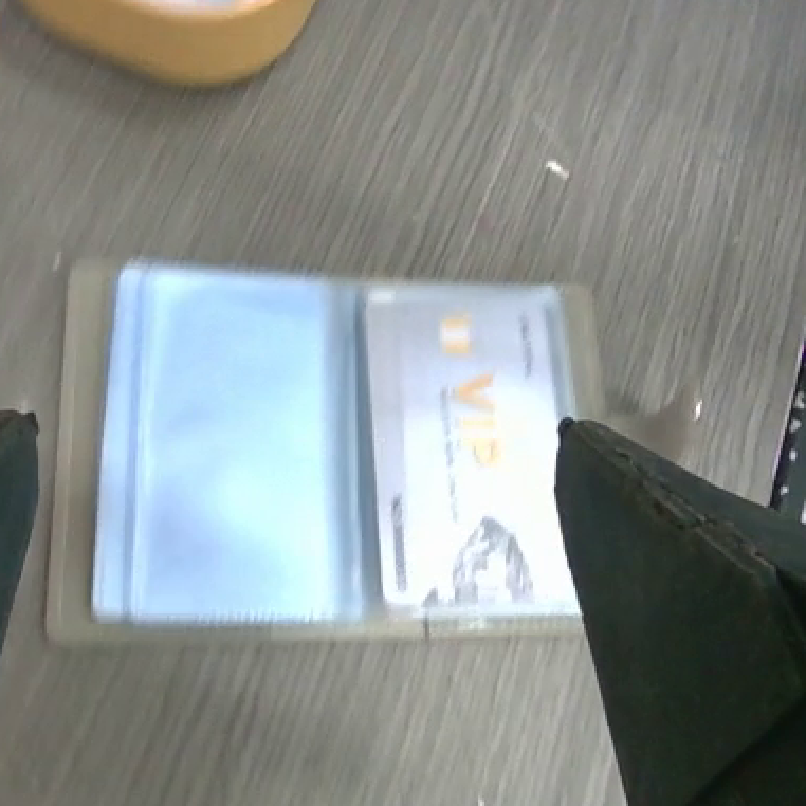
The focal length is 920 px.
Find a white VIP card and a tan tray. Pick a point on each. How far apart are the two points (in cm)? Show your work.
White VIP card: at (464, 352), depth ≈ 26.7 cm
Tan tray: at (182, 45), depth ≈ 26.7 cm
Difference in the image plane ≈ 12.2 cm
Depth difference = 26.7 − 26.7 = 0.0 cm
Distance = √(difference in the image plane² + depth difference²) = √(12.2² + 0.0²) = 12.2 cm
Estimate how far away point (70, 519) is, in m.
0.246
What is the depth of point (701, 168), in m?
0.314
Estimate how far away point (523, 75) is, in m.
0.315
